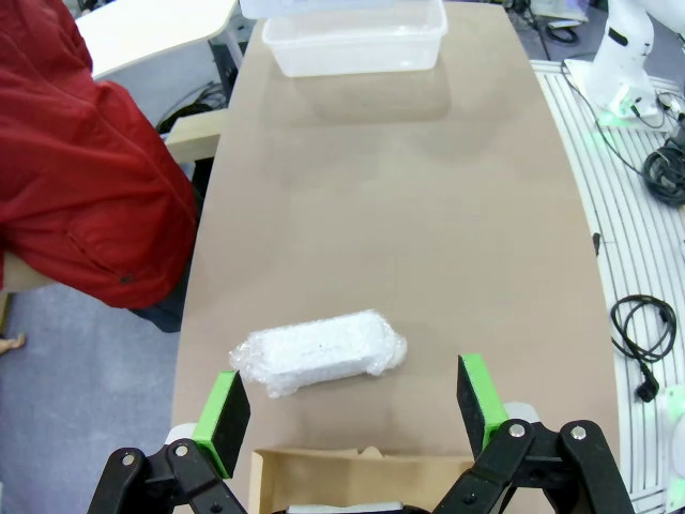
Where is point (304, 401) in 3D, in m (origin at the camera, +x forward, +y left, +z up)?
(0.460, 0.052, -0.171)

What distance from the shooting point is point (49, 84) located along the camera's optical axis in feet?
1.287

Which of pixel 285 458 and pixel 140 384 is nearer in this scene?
pixel 285 458

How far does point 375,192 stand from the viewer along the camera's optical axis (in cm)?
56.7

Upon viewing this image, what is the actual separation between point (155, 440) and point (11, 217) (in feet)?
4.098

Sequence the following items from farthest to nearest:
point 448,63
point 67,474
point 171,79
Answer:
point 171,79, point 67,474, point 448,63

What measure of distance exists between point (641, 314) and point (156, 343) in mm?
1663

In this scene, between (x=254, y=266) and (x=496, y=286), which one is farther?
(x=254, y=266)

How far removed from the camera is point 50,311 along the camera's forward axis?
164.3 cm

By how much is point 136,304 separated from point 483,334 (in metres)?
0.645

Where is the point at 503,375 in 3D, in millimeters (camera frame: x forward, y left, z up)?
(442, -195, -139)

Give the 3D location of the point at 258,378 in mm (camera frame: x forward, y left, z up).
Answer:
(400, 95, -125)

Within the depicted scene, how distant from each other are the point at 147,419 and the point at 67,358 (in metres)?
0.592

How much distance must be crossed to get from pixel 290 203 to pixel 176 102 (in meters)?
2.002

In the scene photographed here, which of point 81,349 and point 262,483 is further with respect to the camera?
point 81,349

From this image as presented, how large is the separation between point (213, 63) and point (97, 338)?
1791mm

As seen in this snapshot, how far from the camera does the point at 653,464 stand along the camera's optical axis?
1.493ft

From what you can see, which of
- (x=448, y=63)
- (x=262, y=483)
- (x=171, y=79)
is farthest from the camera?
(x=171, y=79)

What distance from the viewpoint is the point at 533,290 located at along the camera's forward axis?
479mm

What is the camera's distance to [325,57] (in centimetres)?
62.7

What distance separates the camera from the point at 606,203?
0.659 m

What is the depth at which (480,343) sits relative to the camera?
0.462 metres

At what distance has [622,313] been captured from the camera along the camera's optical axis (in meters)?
0.569
